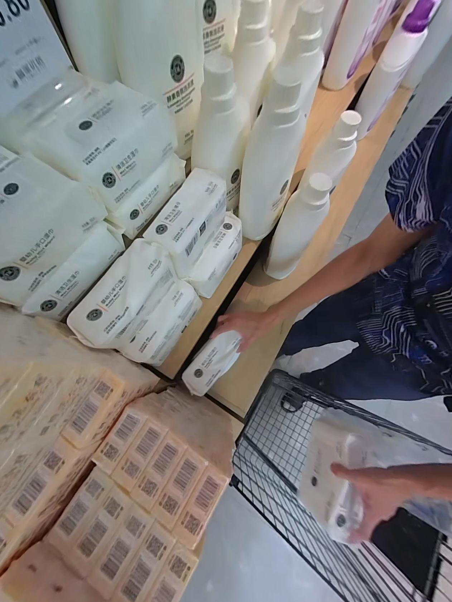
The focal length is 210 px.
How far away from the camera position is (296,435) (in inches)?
31.90

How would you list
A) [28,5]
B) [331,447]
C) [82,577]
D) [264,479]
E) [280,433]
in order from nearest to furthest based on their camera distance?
[82,577]
[28,5]
[331,447]
[264,479]
[280,433]

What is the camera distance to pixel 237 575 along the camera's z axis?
3.319 ft

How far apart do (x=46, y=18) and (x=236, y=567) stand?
185.8cm

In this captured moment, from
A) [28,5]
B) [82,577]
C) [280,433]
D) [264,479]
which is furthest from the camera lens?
[280,433]

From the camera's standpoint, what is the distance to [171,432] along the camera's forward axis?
292mm

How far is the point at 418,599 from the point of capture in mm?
518

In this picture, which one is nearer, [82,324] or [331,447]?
[82,324]

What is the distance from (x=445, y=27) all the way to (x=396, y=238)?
1.388 m

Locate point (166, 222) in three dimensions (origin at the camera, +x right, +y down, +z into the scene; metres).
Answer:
(-0.104, -0.137, 0.368)

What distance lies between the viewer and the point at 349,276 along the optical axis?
40.8cm

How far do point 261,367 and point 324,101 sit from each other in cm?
103.1

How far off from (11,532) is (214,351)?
1.232 ft

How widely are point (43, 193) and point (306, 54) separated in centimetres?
55.9

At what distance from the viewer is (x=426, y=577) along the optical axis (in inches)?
20.46

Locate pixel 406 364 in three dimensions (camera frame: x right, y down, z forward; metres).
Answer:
(0.378, 0.134, 0.440)

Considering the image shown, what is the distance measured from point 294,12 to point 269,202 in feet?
1.439

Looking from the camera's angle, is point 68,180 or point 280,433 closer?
point 68,180

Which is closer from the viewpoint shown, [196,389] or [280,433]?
[196,389]

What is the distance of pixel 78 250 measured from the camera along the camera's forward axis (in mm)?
328

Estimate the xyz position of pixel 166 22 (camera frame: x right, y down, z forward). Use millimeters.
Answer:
(-94, -445, 335)

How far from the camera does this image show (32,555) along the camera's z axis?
24.1cm

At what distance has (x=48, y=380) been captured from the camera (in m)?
0.201
